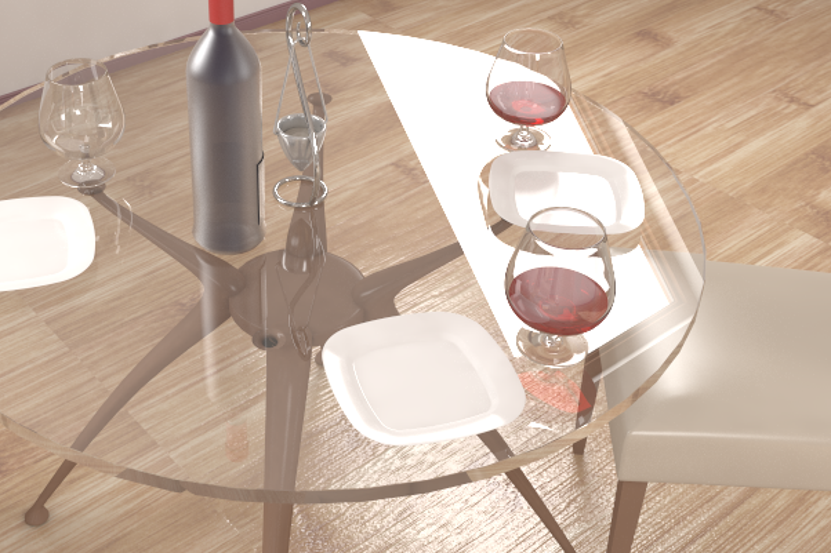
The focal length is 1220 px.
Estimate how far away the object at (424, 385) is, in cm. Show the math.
Opposite edges: (327, 379), (519, 379)
Actual size ~ 23.6 cm
Apparent size = 519 - 327 = 192 px
Distance = focal length * actual size / apparent size = 1220 * 23.6 / 192 = 150.0 cm
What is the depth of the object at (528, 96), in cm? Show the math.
Opposite edges: (528, 28), (528, 150)
Actual size ~ 19.8 cm
Apparent size = 150 - 28 = 122 px
Distance = focal length * actual size / apparent size = 1220 * 19.8 / 122 = 198.0 cm
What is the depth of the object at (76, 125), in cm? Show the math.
Opposite edges: (60, 61), (102, 187)
Actual size ~ 20.7 cm
Apparent size = sqrt((102 - 60)**2 + (187 - 61)**2) = 133 px
Distance = focal length * actual size / apparent size = 1220 * 20.7 / 133 = 189.9 cm
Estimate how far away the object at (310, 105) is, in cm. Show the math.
Opposite edges: (301, 3), (299, 209)
Actual size ~ 30.5 cm
Apparent size = sqrt((301 - 299)**2 + (209 - 3)**2) = 206 px
Distance = focal length * actual size / apparent size = 1220 * 30.5 / 206 = 180.6 cm
